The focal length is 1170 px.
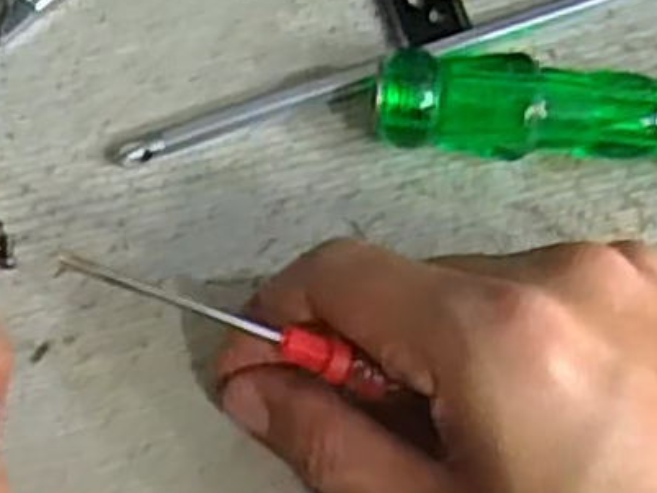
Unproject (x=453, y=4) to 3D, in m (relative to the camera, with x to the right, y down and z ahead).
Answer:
(0.034, -0.066, 0.325)

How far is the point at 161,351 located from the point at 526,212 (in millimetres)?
101

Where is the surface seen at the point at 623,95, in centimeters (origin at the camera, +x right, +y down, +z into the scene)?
(7.4, -3.8, 29.6)

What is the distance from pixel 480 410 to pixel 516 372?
1.0 cm

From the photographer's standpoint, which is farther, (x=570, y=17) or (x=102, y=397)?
(x=570, y=17)

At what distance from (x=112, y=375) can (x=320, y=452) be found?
0.200 ft

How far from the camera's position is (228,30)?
1.055 feet

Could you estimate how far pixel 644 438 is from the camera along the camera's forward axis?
219 millimetres

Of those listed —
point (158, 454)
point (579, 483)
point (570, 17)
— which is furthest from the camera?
point (570, 17)

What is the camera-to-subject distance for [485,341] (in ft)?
0.715

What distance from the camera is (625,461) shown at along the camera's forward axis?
0.713 ft

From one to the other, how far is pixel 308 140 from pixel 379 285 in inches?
3.33

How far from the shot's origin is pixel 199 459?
0.926 feet

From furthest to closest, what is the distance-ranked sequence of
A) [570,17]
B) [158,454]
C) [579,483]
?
[570,17]
[158,454]
[579,483]

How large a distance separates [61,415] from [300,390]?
0.209 ft

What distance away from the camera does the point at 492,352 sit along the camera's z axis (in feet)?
0.714

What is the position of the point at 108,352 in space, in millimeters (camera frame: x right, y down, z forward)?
(-55, 27, 290)

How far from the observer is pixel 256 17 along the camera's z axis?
32.4 cm

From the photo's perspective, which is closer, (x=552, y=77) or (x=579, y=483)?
(x=579, y=483)

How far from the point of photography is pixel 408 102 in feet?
0.962

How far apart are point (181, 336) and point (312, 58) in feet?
0.278

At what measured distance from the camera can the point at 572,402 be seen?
0.217 meters
